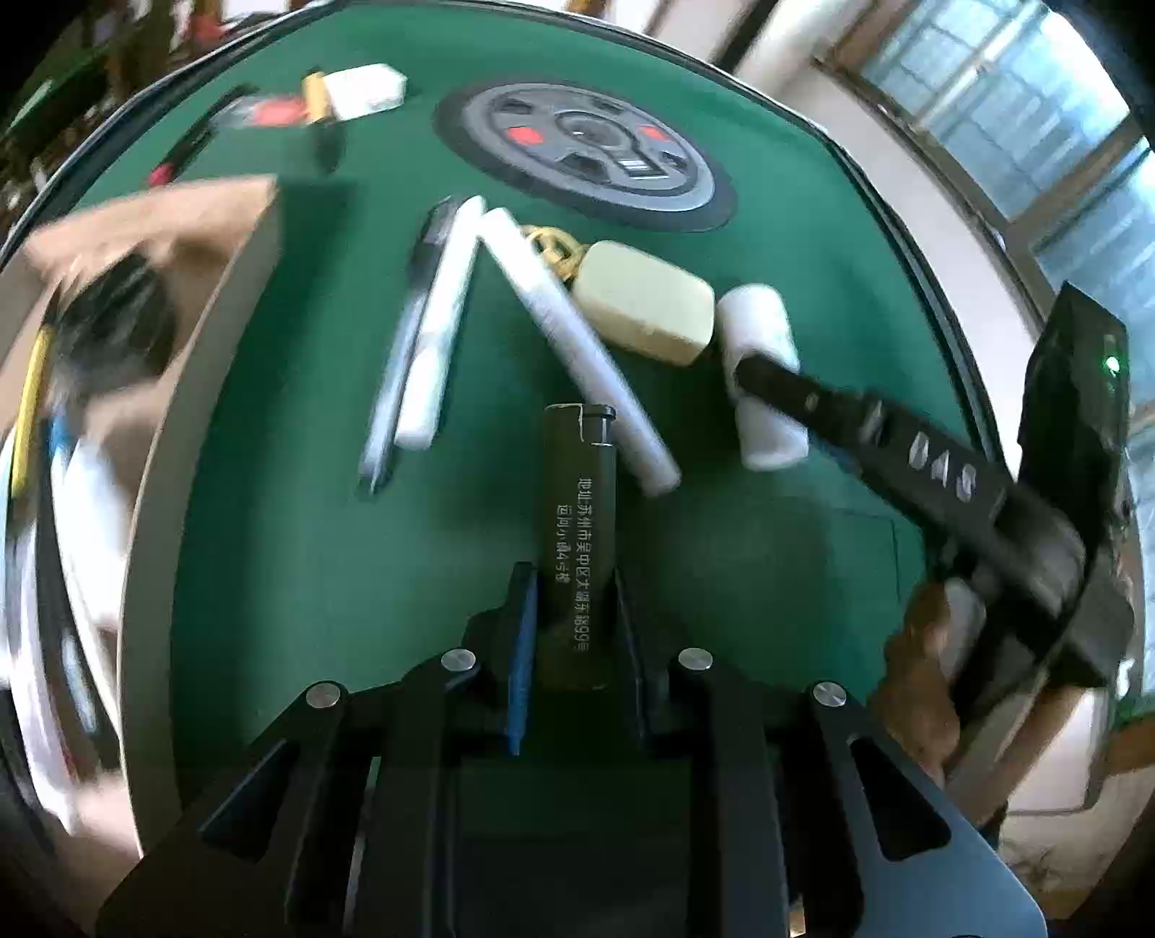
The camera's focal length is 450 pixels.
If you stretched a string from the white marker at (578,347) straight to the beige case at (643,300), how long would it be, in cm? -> Approximately 3.8 cm
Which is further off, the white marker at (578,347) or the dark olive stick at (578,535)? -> The white marker
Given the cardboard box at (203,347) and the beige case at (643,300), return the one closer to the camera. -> The cardboard box
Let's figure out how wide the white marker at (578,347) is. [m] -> Approximately 0.017 m
